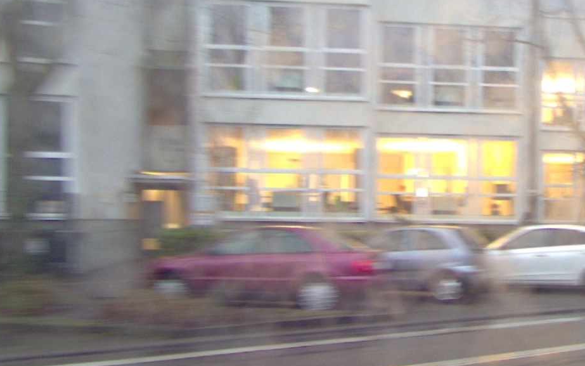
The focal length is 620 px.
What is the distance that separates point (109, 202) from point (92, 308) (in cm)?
953

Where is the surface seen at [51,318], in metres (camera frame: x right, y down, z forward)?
(-3.11, 1.72, 8.72)

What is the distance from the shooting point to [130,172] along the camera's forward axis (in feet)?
64.7

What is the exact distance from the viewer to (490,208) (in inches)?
844

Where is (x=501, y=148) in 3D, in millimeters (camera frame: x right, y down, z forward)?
(8042, -1308, 23228)

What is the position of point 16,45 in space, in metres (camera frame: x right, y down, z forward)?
(-4.06, -1.96, 10.29)

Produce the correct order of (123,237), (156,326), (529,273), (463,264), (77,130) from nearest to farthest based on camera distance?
(156,326) → (463,264) → (529,273) → (77,130) → (123,237)

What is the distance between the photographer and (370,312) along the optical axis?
9.07 meters

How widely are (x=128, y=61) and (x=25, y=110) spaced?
10180 mm

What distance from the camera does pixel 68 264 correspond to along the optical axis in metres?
16.6

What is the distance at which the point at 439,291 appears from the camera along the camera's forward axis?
11.3 metres

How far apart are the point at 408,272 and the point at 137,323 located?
5334mm

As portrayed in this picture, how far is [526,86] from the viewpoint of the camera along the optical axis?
83.2 ft

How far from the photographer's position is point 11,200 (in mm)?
10213

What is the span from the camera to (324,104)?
65.6ft

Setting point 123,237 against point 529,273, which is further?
point 123,237

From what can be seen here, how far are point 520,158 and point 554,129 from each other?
489 cm

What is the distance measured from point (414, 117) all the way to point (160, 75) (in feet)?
30.3

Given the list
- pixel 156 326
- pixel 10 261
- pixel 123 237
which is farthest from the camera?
pixel 123 237

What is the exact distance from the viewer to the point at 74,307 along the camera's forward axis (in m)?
9.94

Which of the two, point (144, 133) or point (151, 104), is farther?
point (151, 104)

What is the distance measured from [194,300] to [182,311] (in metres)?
0.87

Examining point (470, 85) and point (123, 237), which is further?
point (470, 85)
